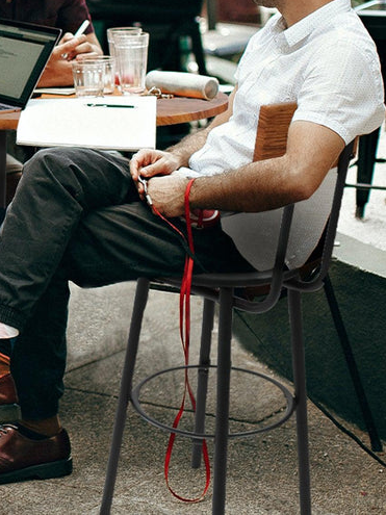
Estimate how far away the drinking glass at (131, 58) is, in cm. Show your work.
Edges: (139, 29), (134, 94)
Physical size ≈ 18.7 cm
Size in pixels = √((139 − 134)² + (94 − 29)²) = 65 px
Focal length ≈ 1130 px
Depth = focal length × physical size ÷ size in pixels = 1130 × 18.7 ÷ 65 = 325.1 cm
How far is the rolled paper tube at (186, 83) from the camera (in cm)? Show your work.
Edges: (145, 78), (219, 89)
Physical size ≈ 22.0 cm
Size in pixels = √((219 − 145)² + (89 − 78)²) = 75 px
Depth = focal length × physical size ÷ size in pixels = 1130 × 22.0 ÷ 75 = 331.5 cm
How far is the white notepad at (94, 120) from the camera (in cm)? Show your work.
Edges: (18, 123), (156, 123)
Physical size ≈ 35.4 cm
Size in pixels = 156 − 18 = 138 px
Depth = focal length × physical size ÷ size in pixels = 1130 × 35.4 ÷ 138 = 289.9 cm
